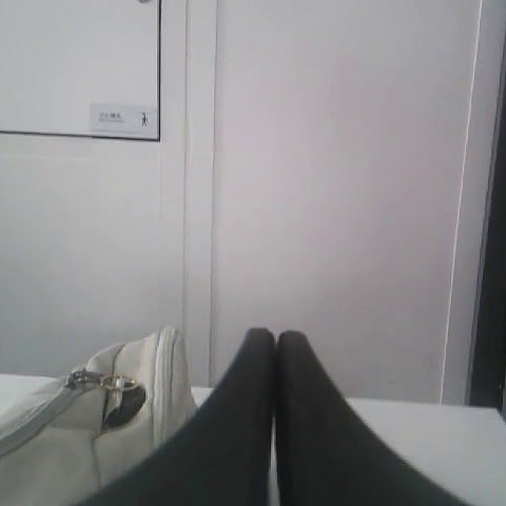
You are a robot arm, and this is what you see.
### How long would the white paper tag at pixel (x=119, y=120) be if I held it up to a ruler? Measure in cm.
Approximately 14.8 cm.

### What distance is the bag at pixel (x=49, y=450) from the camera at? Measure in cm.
Depth: 34.5 cm.

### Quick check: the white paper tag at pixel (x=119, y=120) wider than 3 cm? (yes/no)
Yes.

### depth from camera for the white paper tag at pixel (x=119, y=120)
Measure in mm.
Maybe 1115 mm.

